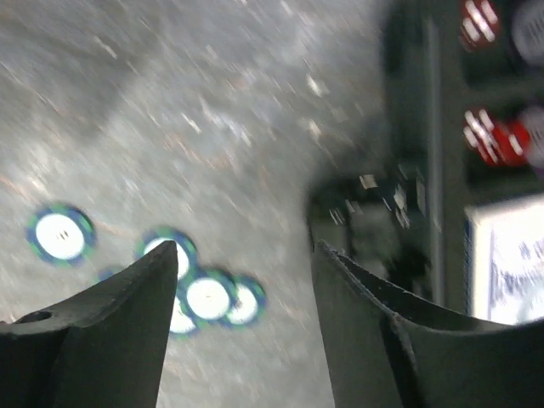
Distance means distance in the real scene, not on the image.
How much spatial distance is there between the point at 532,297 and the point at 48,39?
0.302 m

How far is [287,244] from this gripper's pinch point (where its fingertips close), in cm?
10.2

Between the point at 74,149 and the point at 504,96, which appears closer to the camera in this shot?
the point at 504,96

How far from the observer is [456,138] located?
0.189 meters

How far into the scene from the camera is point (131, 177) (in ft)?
0.718

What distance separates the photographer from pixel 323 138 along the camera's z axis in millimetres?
232

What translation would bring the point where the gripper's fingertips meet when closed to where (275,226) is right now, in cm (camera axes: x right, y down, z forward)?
(1.4, -0.2, 9.4)

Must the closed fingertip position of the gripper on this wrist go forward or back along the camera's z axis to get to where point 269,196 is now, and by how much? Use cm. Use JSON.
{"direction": "forward", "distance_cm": 8.8}

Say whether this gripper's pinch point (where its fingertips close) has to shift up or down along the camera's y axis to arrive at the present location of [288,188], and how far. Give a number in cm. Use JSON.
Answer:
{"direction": "up", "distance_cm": 2.7}

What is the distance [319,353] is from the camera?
27.7 cm

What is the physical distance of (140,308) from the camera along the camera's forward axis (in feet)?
0.306

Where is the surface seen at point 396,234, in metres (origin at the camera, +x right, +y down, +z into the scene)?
(0.077, 0.019, 0.235)

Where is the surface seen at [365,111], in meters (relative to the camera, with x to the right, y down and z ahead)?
(0.057, -0.057, 0.231)

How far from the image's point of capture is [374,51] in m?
0.222

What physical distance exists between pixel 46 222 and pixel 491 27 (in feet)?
0.864

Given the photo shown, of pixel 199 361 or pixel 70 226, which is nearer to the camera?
pixel 70 226

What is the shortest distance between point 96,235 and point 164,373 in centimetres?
11.4

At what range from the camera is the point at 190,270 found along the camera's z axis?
240 millimetres

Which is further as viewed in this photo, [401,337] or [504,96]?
[504,96]

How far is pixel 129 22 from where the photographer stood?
19.6 cm

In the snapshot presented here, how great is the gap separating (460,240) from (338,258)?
11.7 cm

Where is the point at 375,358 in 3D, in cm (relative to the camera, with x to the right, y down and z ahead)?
(2.1, 3.2, 7.6)

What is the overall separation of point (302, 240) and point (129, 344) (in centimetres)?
17.3

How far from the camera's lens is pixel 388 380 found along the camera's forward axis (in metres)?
0.070

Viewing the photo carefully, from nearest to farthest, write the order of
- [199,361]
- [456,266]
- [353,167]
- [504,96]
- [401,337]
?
[401,337] < [504,96] < [456,266] < [353,167] < [199,361]

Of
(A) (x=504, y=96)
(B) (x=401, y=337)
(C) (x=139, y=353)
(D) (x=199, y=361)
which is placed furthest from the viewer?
(D) (x=199, y=361)

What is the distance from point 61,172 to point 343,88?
6.96 inches
